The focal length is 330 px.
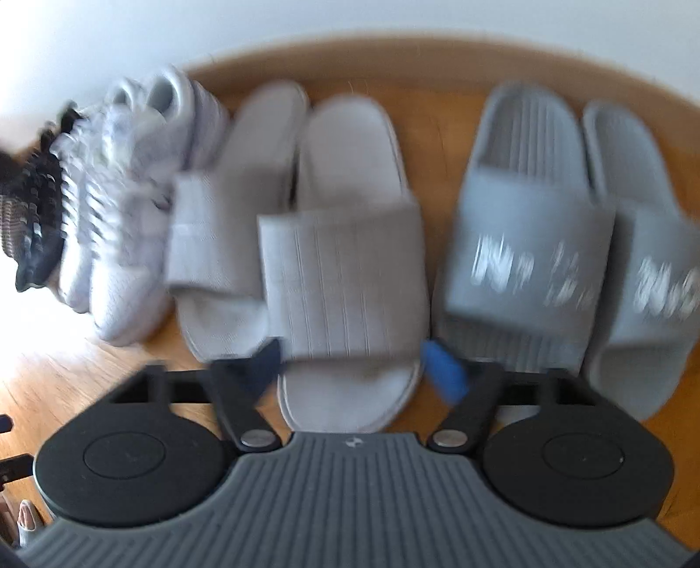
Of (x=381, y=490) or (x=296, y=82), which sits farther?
(x=296, y=82)

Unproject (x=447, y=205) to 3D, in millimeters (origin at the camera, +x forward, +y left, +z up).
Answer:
(191, -56, 55)

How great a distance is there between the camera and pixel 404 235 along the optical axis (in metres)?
0.156

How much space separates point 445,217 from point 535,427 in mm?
151

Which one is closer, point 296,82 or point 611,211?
point 611,211

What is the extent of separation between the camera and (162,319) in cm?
22.8

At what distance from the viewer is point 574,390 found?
0.249ft

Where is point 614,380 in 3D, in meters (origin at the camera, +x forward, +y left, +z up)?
(0.139, -0.148, -0.050)

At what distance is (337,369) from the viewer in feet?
0.569

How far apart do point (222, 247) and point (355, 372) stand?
10.5 cm

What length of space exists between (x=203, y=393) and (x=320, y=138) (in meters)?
0.189

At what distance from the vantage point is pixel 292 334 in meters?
0.152

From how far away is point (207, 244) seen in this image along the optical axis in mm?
182

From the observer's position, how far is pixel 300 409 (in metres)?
0.172

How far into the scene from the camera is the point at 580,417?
60 millimetres

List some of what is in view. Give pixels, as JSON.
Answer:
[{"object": "blue-grey slides", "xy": [534, 244]}]

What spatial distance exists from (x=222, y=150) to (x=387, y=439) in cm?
25.8

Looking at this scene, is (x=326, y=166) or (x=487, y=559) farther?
(x=326, y=166)
